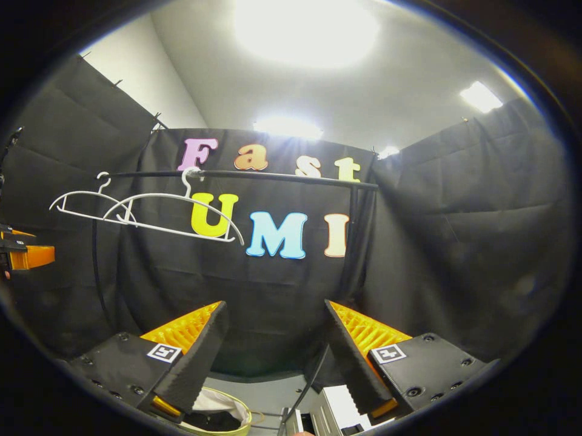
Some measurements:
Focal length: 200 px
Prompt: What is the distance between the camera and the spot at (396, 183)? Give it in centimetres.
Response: 98.6cm.

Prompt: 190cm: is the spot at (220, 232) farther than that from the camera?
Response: No.

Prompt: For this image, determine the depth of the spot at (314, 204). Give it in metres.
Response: 1.169m.

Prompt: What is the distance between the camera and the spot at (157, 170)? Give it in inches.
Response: 43.3in.

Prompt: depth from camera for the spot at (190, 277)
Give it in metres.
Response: 0.954m.

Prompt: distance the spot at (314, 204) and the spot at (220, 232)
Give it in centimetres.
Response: 59.4cm.

